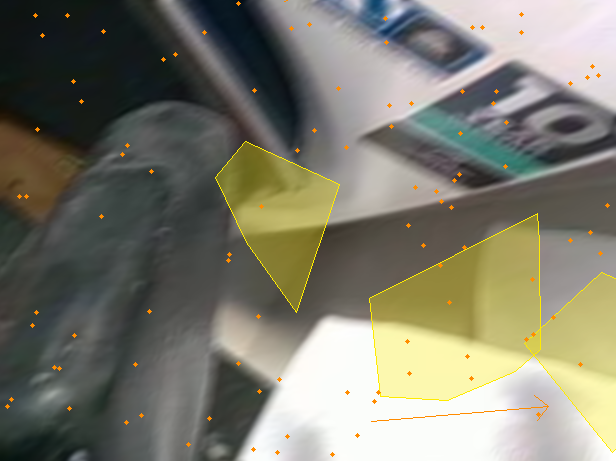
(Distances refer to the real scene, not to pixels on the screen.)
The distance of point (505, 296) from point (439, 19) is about 14cm.
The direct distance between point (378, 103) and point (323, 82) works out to 2cm.
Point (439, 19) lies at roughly 23cm from the camera.
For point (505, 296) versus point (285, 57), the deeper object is point (505, 296).
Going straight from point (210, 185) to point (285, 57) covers 20cm.
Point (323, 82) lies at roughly 29cm from the camera.
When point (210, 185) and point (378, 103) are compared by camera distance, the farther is point (378, 103).
